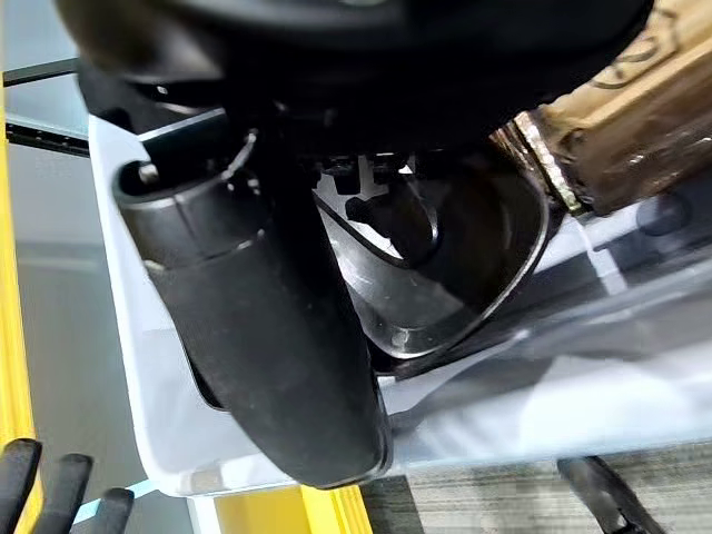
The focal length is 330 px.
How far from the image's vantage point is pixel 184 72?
1.89 inches

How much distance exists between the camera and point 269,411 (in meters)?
0.069

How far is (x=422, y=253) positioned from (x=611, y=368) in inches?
5.16

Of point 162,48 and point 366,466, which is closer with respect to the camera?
point 162,48

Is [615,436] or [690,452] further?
[690,452]

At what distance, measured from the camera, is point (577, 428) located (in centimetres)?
6.9

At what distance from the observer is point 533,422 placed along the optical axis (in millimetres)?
74

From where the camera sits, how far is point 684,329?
67 mm

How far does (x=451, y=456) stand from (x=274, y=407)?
0.169 feet

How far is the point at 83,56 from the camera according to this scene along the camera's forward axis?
46 millimetres

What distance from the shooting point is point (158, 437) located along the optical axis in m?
0.276

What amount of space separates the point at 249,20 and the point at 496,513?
0.697 metres

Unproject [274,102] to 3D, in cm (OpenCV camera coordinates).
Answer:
(-1.3, -2.8, 5.4)

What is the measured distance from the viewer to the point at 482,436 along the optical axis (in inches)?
3.26

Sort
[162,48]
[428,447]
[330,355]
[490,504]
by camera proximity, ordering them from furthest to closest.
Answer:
[490,504] > [428,447] > [330,355] > [162,48]

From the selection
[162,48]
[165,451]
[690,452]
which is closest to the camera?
[162,48]

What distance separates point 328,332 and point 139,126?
0.046 metres

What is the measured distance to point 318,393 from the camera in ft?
0.225

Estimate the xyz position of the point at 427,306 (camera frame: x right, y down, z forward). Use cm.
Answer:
(4.3, 1.7, 19.3)

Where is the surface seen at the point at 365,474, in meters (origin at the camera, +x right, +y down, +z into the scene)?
(0.003, 0.053, 0.090)

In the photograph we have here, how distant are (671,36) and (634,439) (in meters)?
0.105

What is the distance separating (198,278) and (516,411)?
7.3 cm
